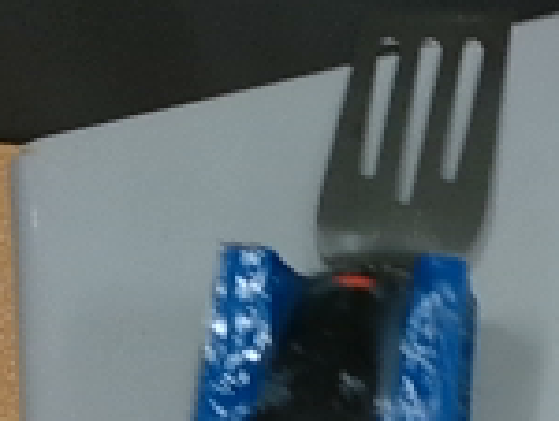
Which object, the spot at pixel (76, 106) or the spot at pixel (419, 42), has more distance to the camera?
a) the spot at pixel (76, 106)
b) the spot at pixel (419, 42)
a)
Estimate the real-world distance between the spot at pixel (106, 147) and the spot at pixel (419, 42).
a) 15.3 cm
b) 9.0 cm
b)
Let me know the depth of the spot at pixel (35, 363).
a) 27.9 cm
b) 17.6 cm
a)
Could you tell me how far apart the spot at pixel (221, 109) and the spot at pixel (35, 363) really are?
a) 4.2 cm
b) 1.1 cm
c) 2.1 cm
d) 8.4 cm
d)
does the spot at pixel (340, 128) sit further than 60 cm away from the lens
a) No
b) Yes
a)
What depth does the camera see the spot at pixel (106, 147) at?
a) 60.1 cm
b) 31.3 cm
b)
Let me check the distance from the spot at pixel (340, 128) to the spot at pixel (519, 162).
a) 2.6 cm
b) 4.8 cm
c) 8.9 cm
b)
